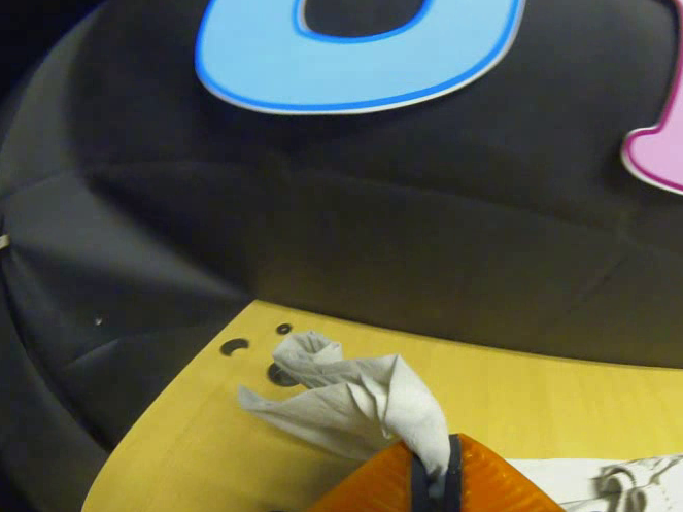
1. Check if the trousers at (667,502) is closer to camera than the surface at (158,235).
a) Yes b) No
a
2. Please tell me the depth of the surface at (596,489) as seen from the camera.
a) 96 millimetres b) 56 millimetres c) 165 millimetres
c
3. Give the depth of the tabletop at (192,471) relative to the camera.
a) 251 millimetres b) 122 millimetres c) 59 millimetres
a
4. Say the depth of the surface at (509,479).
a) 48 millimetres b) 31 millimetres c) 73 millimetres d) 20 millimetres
c
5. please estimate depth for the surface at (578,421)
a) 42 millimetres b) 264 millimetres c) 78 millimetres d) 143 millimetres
b
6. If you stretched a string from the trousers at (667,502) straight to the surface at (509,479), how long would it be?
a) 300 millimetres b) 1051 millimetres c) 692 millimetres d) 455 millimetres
a
